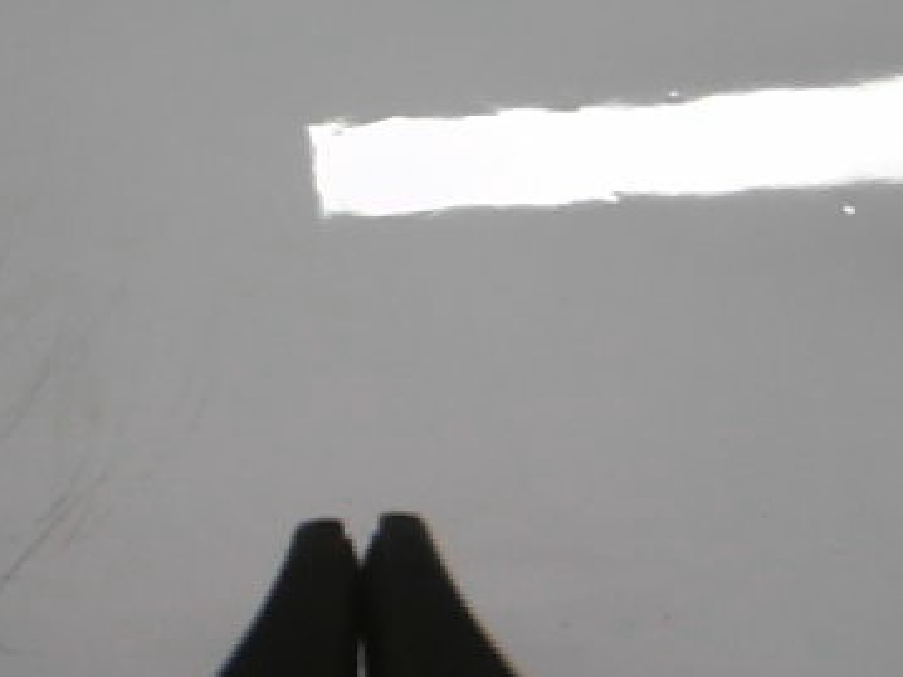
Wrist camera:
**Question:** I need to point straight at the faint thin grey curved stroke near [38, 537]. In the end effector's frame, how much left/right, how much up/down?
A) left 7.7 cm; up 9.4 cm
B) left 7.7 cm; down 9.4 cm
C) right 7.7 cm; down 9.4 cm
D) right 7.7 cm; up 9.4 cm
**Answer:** B

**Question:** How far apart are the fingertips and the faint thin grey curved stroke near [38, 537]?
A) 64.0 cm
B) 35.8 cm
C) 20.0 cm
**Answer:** C

